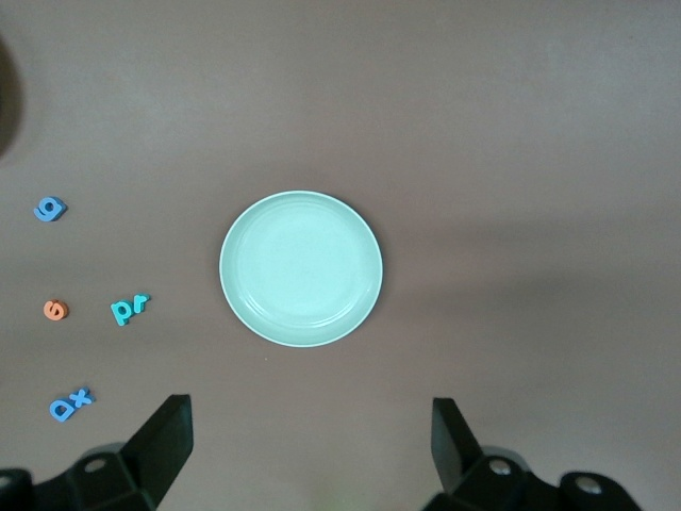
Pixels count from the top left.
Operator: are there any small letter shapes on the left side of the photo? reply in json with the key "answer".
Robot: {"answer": "yes"}
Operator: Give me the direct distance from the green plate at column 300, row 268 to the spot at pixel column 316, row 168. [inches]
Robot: 5.0 inches
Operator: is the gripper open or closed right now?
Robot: the gripper is open, with its two black fingers well apart.
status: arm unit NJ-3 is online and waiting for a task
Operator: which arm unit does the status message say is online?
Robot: the status message says unit NJ-3 is online.
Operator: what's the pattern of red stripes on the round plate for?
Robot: the plate doesn't have red stripes, it's a plain mint green.
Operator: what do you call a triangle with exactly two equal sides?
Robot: an isosceles triangle
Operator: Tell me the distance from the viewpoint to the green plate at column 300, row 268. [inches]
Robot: 20.6 inches
